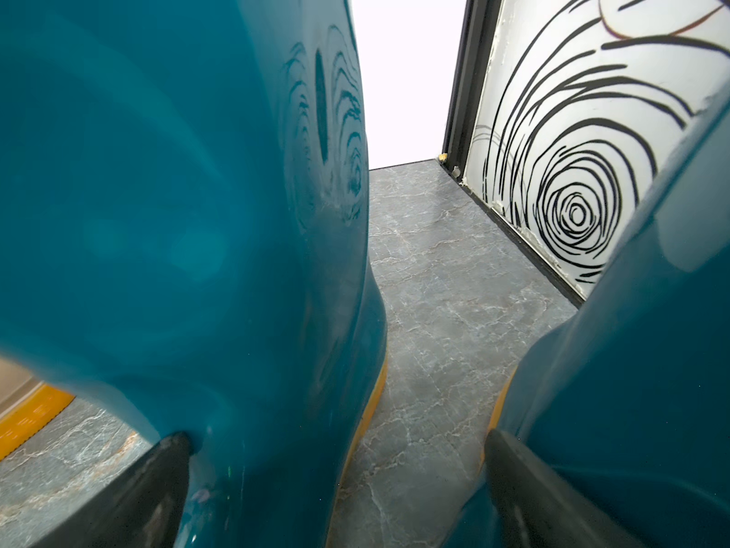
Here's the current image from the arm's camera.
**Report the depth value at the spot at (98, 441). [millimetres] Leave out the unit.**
190

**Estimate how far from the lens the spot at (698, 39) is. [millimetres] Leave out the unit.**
220

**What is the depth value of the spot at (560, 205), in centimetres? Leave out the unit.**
34.7

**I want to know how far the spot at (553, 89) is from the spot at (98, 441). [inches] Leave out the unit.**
19.0

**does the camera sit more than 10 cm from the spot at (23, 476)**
Yes

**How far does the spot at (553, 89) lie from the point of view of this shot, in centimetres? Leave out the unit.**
32.9

